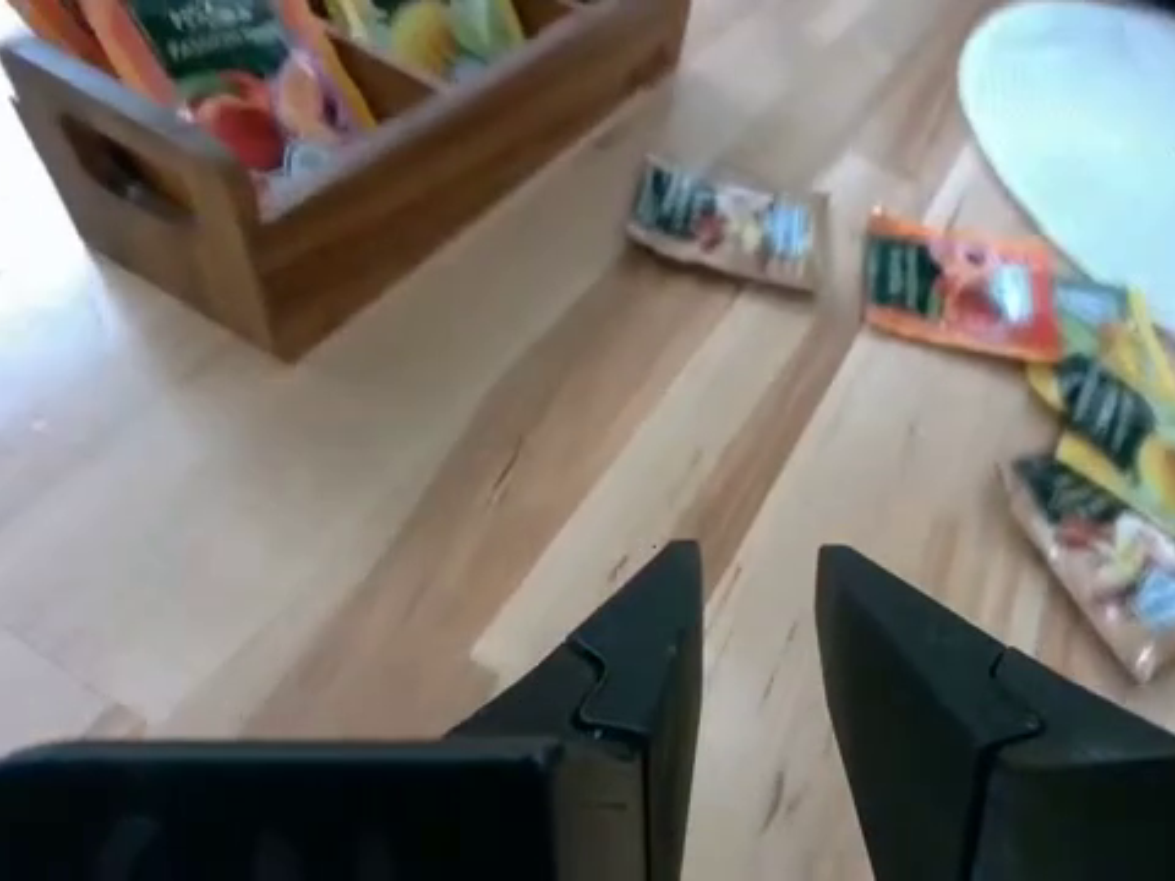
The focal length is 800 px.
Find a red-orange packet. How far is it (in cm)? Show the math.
Pixel: (958, 285)
Edges: (865, 270), (1053, 305)
Span in pixels = √((1053 − 865)² + (305 − 270)²) = 191 px
Actual span ≈ 7.5 cm
Distance from the camera = focal length × actual span / span in pixels = 800 × 7.5 / 191 = 31.4 cm
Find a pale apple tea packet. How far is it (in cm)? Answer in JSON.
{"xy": [1132, 578], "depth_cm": 24.0}
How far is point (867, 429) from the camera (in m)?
0.262
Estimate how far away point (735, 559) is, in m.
0.223
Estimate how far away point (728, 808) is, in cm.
18.3
